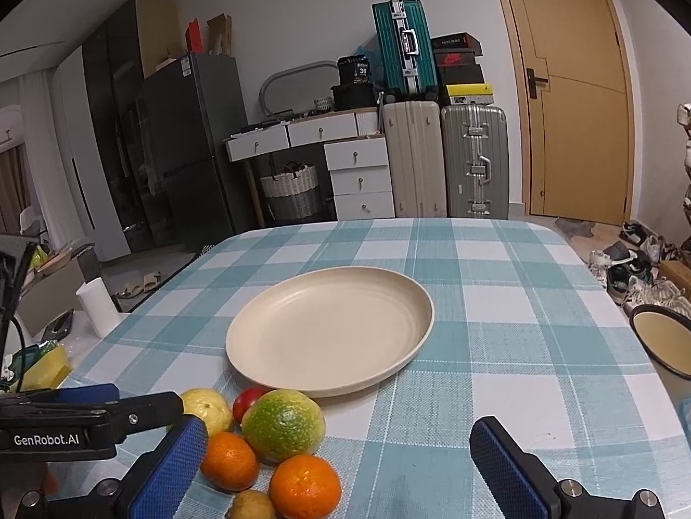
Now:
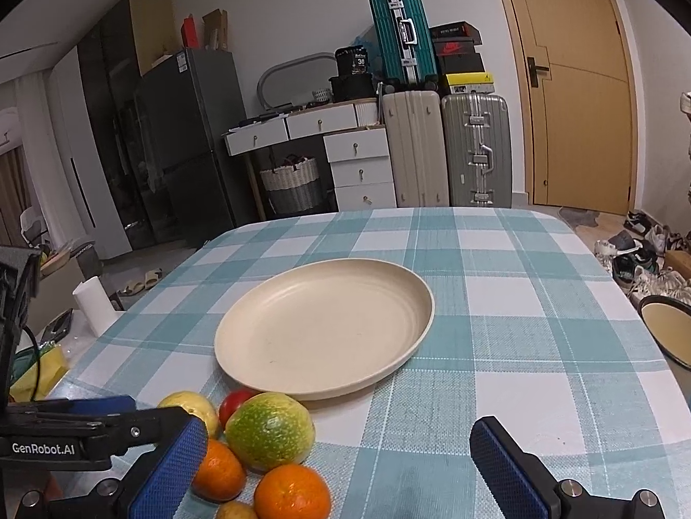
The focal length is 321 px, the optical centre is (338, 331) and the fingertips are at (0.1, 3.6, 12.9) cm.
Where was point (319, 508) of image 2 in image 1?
[331, 494]
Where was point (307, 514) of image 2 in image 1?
[320, 500]
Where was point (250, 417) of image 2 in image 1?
[267, 410]
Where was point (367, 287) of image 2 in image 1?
[369, 293]
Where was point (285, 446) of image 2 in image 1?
[299, 438]
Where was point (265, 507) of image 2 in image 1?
[280, 494]
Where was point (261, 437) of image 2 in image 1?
[277, 429]
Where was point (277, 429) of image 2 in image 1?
[292, 421]
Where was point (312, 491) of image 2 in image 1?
[325, 478]
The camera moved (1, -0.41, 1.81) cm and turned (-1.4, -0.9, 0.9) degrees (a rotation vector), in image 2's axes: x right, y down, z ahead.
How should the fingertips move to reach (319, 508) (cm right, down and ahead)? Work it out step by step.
Match in image 1: (331, 494)
Lens distortion: too large to triangulate
Depth ~ 14.9 cm
Right of the camera ~ -1.0 cm
Down from the camera ~ 9.2 cm
Offset = (right, down, depth) - fingertips = (-1.0, 9.2, 14.9) - (0.1, 3.6, 12.9) = (-1.1, 5.6, 2.0) cm
Between the fingers? no
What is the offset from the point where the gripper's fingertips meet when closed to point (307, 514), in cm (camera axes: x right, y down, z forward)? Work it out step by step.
Match in image 1: (320, 500)
Lens distortion: too large to triangulate
Depth ~ 14.5 cm
Right of the camera ~ -1.6 cm
Down from the camera ~ 9.4 cm
Offset = (right, down, depth) - fingertips = (-1.6, 9.4, 14.5) - (0.1, 3.6, 12.9) = (-1.7, 5.8, 1.6) cm
Between the fingers? no
